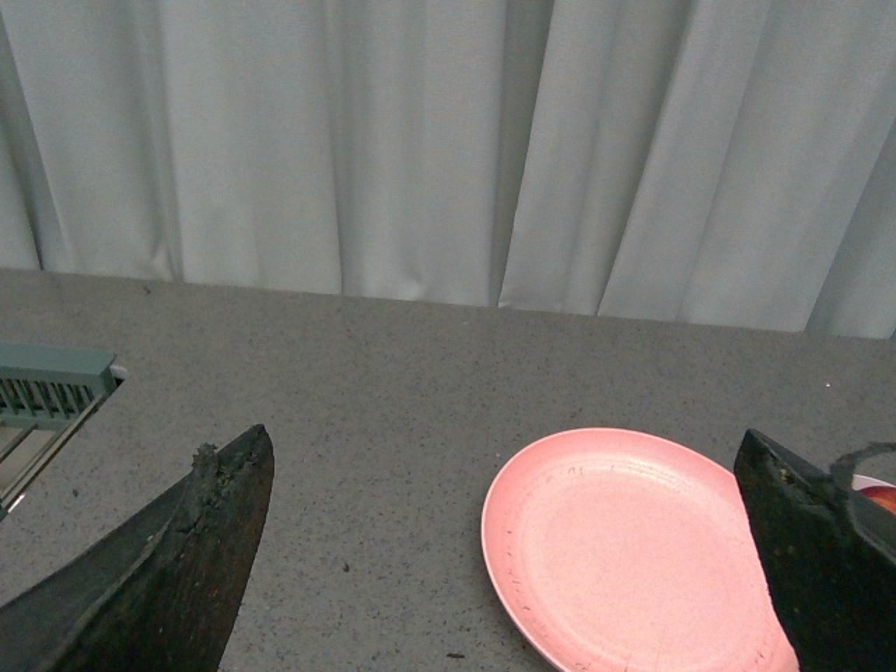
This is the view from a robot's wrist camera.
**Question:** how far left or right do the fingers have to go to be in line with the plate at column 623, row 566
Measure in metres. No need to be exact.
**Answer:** right 0.12 m

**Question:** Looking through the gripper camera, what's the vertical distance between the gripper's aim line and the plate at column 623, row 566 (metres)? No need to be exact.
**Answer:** down 0.27 m

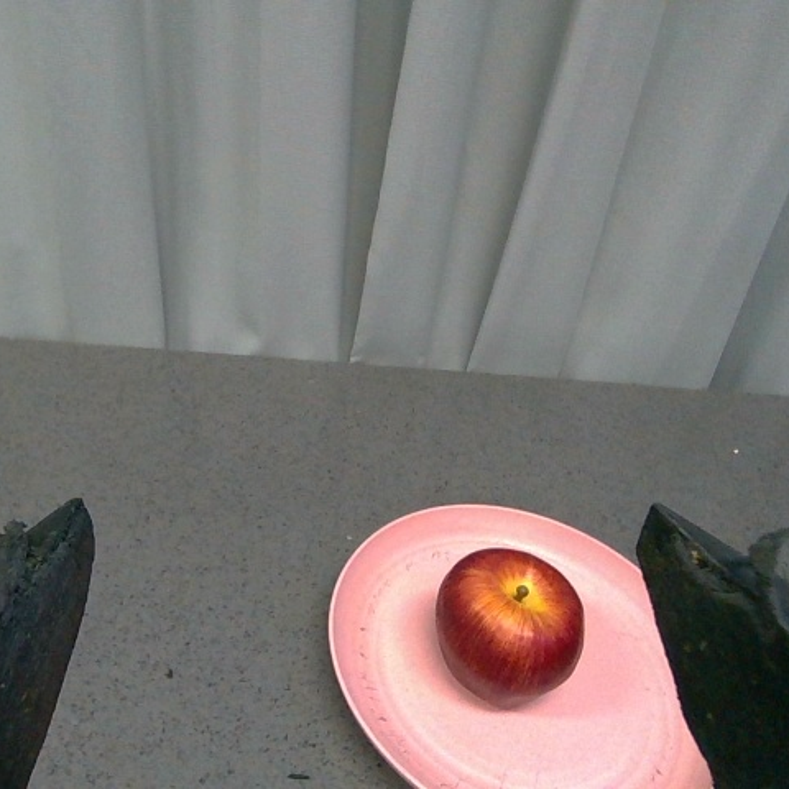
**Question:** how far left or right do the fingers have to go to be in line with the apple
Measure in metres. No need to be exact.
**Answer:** right 0.10 m

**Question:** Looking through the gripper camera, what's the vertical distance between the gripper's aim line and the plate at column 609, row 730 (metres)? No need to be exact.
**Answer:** down 0.28 m

